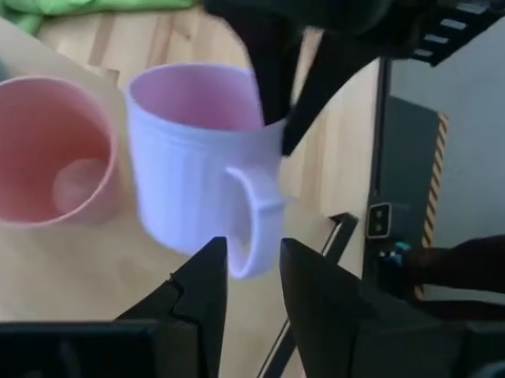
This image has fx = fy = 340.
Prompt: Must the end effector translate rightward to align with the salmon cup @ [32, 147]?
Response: no

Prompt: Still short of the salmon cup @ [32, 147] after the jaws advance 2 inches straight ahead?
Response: yes

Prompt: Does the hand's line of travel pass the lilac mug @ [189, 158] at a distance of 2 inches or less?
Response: yes

